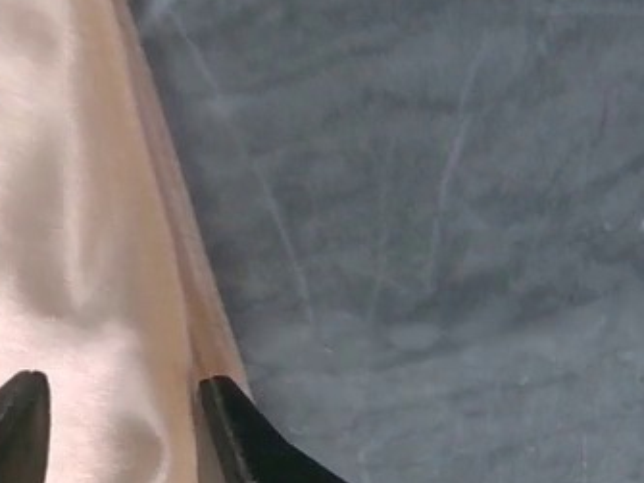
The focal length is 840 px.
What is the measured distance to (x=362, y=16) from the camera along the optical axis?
15.3cm

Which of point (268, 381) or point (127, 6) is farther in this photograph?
point (268, 381)

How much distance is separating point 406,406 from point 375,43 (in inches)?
2.94

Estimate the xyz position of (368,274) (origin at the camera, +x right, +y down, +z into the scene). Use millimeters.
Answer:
(8, 7, 169)

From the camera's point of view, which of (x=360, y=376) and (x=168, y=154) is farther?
(x=360, y=376)

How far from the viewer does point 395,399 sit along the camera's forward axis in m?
0.179

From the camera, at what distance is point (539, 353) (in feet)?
0.588

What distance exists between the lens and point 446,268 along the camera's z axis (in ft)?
0.560

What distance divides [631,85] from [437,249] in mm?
44

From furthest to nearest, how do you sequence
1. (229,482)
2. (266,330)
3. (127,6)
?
(266,330), (127,6), (229,482)

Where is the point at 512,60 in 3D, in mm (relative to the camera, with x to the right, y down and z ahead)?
(33, -32, 159)

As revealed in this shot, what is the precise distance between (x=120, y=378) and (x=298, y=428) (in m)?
0.040

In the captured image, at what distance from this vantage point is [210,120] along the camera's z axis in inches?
6.11

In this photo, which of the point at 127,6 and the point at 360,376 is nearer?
the point at 127,6

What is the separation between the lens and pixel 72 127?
0.496 feet

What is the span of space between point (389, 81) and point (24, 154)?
0.226ft

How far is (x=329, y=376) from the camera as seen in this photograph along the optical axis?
176 mm

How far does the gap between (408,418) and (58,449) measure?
0.075 metres

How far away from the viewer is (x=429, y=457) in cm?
18.5

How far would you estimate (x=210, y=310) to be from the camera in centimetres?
16.7

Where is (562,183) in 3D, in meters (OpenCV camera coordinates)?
(0.043, -0.010, 0.168)

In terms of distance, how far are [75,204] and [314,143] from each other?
0.153 ft

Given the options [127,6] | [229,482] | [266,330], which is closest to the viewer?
[229,482]
